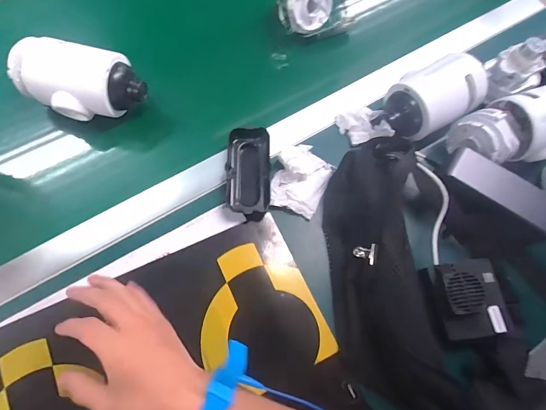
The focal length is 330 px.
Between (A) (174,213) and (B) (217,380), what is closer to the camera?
(B) (217,380)

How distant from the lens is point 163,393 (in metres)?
0.27

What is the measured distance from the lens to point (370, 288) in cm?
33.5

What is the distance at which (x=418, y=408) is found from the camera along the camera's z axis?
0.31 m

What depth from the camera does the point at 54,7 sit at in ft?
1.66

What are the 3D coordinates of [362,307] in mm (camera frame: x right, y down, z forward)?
(91, 104, 338)

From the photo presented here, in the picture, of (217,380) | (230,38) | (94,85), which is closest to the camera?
(217,380)

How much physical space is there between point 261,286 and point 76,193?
1.166 feet

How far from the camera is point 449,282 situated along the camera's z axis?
339 mm

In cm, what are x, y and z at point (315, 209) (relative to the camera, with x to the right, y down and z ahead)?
(5.1, 0.5, 39.6)

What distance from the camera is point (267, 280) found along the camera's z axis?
0.37 metres

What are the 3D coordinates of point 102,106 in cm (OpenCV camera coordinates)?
(-20.1, -11.6, 39.4)

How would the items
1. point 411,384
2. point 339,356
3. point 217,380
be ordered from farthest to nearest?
point 339,356 → point 411,384 → point 217,380

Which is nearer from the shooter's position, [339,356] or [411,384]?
[411,384]

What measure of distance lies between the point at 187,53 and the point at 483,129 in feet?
1.64

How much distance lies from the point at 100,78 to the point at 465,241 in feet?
1.48

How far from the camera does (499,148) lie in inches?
14.46

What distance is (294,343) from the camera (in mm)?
355

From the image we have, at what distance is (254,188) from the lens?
408mm

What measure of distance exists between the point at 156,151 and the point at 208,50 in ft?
0.69

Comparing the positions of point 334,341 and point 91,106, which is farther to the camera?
point 91,106

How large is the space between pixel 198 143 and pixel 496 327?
0.54 metres

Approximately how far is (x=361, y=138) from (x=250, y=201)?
0.16m
